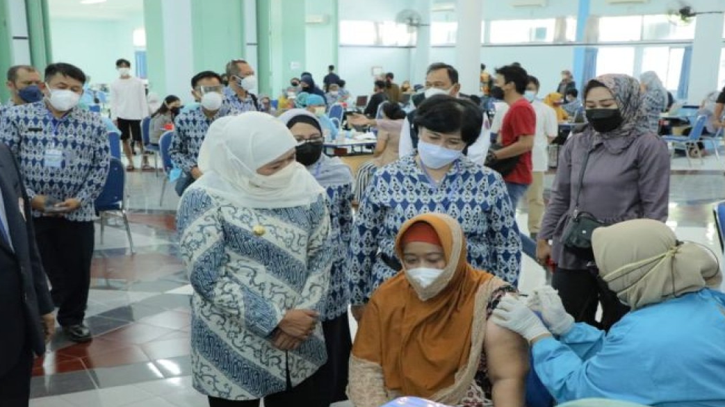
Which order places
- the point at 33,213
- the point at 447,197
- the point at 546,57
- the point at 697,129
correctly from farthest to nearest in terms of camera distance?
the point at 546,57 → the point at 697,129 → the point at 33,213 → the point at 447,197

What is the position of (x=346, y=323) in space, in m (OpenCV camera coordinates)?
(-0.07, 0.52, 2.88)

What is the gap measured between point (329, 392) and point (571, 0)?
664 inches

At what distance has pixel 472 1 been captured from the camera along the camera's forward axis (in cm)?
946

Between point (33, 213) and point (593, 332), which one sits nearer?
point (593, 332)

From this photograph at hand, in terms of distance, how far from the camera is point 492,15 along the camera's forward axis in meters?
19.1

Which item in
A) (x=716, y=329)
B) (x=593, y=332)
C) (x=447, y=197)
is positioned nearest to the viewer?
(x=716, y=329)

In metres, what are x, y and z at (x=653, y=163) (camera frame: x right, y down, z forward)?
(1.19, -0.16, 2.73)

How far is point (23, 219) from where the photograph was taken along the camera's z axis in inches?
81.1

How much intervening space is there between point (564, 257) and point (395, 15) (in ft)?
58.3

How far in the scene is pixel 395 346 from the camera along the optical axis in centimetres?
190

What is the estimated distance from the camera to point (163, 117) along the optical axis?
888 cm

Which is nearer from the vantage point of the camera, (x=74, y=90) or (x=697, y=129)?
(x=74, y=90)

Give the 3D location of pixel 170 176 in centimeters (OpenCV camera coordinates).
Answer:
(-154, -21, 524)

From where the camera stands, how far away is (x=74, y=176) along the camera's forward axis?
3636 mm

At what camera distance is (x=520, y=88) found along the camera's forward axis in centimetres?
521

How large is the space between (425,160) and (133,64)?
2309cm

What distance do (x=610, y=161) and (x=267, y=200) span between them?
1595mm

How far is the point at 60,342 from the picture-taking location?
3.88 meters

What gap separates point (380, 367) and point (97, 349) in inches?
98.0

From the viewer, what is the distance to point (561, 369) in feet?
5.62

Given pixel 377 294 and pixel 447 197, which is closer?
pixel 377 294

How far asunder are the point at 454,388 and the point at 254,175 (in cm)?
82
